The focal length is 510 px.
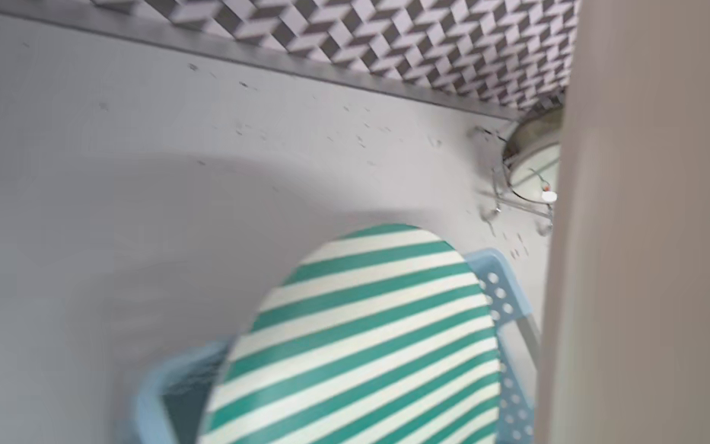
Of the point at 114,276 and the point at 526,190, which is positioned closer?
the point at 114,276

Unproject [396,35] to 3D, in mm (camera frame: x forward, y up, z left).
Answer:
(553, 188, -48)

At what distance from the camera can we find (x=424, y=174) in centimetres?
62.0

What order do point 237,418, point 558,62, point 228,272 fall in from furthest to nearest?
point 558,62, point 228,272, point 237,418

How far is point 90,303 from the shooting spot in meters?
0.379

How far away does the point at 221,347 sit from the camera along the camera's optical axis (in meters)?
0.337

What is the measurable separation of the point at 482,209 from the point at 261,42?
32.2 centimetres

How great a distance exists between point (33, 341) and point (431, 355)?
9.35 inches

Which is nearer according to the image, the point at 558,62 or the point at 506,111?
the point at 558,62

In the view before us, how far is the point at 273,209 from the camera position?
48.4 cm

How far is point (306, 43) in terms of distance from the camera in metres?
0.529

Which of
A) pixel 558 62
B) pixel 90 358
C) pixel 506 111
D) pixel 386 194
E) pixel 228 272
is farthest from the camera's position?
pixel 506 111

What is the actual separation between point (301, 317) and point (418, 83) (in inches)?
15.60

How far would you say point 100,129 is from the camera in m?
0.433

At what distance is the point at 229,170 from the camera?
476mm

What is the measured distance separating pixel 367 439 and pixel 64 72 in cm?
32.3

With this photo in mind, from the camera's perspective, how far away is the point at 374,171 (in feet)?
1.892

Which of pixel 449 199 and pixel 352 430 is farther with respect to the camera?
pixel 449 199

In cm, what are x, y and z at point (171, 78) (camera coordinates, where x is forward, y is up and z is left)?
(48.4, 11.2, 14.2)

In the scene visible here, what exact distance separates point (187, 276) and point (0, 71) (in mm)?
169

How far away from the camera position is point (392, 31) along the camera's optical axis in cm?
54.5

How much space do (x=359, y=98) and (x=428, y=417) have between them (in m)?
0.349

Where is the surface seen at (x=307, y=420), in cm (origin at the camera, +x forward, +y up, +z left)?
(34.5, -11.4, 2.4)
